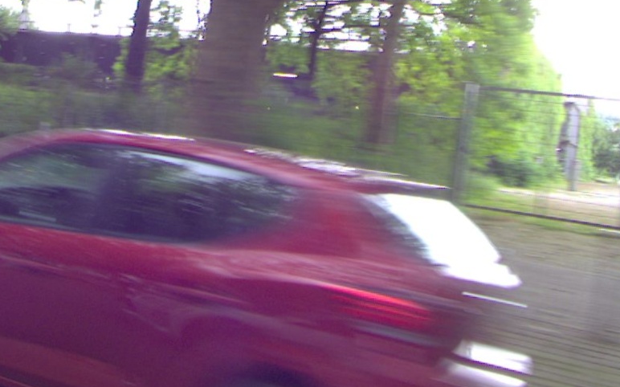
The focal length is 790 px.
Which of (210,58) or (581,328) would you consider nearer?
(210,58)

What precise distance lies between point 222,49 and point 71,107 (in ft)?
37.9

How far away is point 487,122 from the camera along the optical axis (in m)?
22.1

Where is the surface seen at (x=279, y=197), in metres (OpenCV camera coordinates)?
(-0.14, 0.01, 3.33)

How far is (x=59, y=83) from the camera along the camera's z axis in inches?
691

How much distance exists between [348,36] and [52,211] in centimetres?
2311

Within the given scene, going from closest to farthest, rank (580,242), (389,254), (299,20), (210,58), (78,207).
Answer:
(389,254) → (78,207) → (210,58) → (580,242) → (299,20)

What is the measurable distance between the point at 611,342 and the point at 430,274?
15.9ft

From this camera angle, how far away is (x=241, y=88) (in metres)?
6.88

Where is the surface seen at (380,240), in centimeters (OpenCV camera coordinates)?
(26, 17, 321)

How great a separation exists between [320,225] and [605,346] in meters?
4.86

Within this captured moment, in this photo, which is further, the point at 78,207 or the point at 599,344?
the point at 599,344

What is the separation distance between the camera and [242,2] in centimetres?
675

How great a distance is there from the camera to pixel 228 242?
3.29m

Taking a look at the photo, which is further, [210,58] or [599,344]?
[599,344]

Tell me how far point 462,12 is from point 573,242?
40.1 ft

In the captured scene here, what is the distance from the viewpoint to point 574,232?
1666 centimetres

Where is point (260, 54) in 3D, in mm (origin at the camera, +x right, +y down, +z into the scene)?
(-434, -1172, 6932)

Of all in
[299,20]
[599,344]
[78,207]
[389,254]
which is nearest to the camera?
[389,254]

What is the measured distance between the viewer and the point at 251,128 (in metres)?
6.92

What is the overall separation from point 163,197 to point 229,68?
2.77m

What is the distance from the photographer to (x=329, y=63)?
29.2 metres

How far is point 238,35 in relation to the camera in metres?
6.77
